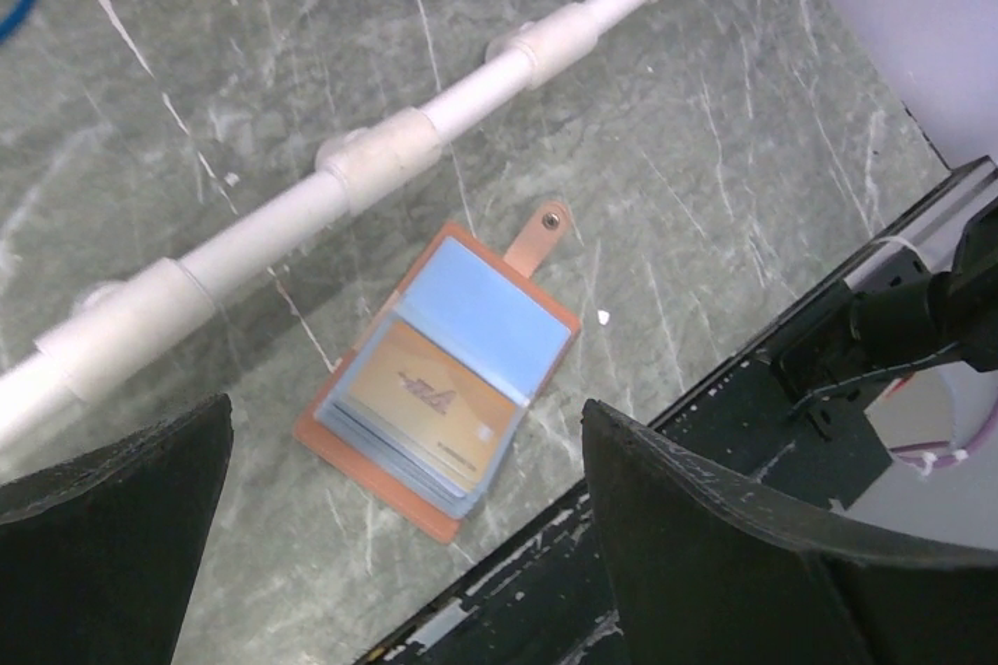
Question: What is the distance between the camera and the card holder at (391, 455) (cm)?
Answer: Roughly 31.0 centimeters.

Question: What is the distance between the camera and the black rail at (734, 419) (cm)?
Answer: Roughly 40.6 centimeters.

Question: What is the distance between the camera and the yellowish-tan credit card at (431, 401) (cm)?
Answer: Roughly 32.5 centimeters.

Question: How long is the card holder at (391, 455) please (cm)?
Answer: Roughly 18.4 centimeters.

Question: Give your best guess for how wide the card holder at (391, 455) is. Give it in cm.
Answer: That'd be about 10.0 centimeters.

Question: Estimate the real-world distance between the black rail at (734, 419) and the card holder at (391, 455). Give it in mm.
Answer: Around 246 millimeters.

